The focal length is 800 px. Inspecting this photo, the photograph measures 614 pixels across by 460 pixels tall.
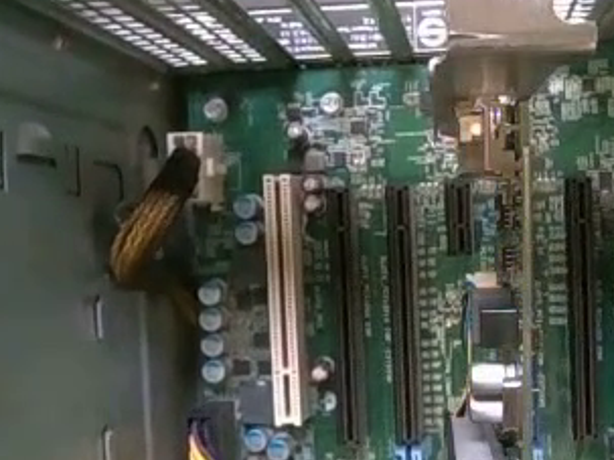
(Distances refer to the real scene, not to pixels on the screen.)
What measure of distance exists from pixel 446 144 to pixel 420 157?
10 millimetres

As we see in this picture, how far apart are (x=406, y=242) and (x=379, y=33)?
0.069 m

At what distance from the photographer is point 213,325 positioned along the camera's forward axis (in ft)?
0.930

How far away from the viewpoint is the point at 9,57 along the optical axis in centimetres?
20.5

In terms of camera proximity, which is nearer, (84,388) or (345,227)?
(84,388)

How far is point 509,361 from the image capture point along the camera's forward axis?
0.169 metres

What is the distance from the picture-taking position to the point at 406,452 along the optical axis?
277 mm

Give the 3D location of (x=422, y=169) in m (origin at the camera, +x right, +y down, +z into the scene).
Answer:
(0.040, -0.021, 0.277)

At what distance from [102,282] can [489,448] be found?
13.2 cm

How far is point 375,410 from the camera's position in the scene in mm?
281

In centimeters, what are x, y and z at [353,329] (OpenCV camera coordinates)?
(1.7, 3.5, 27.9)

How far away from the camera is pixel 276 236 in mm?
275

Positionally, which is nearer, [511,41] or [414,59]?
[511,41]

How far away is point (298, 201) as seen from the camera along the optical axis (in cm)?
28.1

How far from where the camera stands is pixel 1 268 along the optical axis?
0.199 meters

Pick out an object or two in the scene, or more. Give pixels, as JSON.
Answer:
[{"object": "card", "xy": [481, 361]}]

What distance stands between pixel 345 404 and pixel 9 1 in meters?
0.158

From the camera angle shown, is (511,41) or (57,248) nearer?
(511,41)
